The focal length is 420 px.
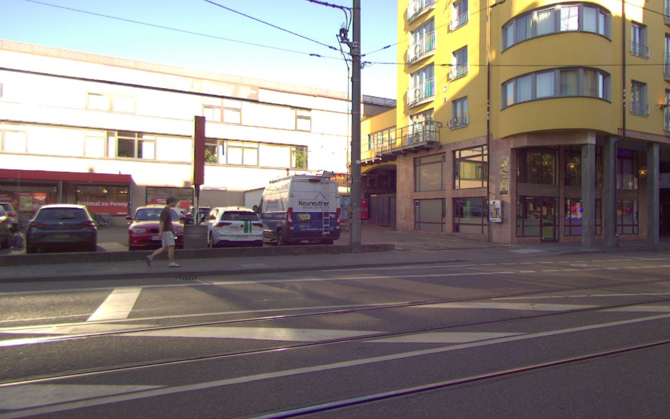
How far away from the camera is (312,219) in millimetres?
15135

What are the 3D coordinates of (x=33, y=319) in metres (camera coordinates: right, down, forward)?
(-5.86, 2.06, 8.71)

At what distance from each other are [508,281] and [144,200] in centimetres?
2581

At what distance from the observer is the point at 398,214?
28749 mm

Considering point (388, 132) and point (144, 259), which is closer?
point (144, 259)

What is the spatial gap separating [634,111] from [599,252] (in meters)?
7.47

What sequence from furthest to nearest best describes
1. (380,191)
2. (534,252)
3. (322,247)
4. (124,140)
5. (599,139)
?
(380,191) → (124,140) → (599,139) → (534,252) → (322,247)

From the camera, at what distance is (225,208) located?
3212 centimetres

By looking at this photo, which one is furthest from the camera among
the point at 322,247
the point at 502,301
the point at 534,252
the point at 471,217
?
the point at 471,217

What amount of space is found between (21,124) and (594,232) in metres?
34.4

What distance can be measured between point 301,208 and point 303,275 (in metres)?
2.79

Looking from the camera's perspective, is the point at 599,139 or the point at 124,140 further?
the point at 124,140

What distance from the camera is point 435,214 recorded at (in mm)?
25213

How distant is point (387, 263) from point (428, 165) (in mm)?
12122

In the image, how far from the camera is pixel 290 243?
14.7m

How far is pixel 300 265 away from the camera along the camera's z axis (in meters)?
14.5

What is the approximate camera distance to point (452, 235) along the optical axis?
23887 mm

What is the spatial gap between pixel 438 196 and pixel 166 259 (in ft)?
55.8

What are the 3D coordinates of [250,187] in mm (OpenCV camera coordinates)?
(-6389, -1618, 32936)

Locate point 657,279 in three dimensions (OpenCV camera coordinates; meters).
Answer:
(8.53, 1.79, 10.75)

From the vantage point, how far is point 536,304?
8161 millimetres

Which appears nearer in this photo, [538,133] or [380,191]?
[538,133]

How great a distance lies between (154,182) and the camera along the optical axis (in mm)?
30175
